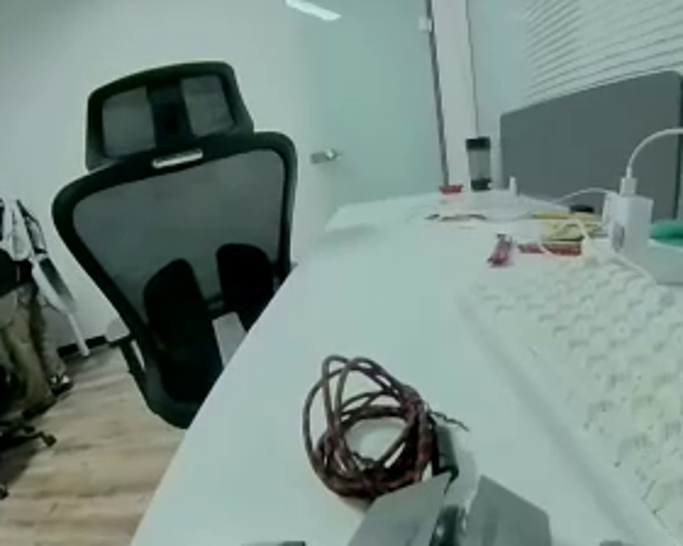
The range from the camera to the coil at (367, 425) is 0.190 metres.
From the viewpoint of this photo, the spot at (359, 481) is 0.133 metres away.
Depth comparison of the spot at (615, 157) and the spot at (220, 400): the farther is the spot at (615, 157).
